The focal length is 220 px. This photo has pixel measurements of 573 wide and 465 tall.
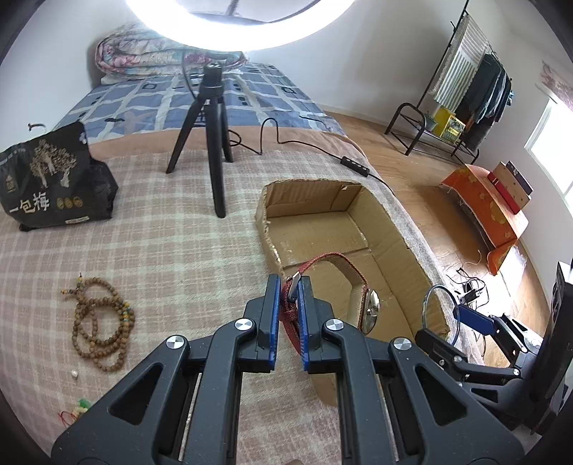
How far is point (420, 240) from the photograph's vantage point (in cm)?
37.5

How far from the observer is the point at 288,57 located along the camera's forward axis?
1.206 m

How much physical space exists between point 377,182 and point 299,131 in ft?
0.744

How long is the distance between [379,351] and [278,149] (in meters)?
0.430

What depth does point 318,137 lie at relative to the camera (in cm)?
52.3

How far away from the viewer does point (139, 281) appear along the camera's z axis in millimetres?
206

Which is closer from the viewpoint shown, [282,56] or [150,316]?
[150,316]

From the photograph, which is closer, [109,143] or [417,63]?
[109,143]

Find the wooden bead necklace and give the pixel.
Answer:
[102, 322]

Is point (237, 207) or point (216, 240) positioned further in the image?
point (237, 207)

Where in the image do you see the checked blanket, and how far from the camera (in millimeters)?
(161, 233), 254 millimeters

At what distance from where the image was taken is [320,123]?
0.628 m

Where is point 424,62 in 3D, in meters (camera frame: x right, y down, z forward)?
(1.284, -1.524, 1.328)

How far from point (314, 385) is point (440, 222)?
1266 millimetres

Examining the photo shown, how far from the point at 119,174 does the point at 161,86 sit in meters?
0.559

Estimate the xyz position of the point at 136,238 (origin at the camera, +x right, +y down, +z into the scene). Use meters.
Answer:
(-0.194, 0.017, 0.237)

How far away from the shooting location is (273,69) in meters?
1.085

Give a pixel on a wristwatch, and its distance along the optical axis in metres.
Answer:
(362, 304), 0.122 metres

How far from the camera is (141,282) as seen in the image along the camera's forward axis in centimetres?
20.6

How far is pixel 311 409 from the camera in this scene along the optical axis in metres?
0.167
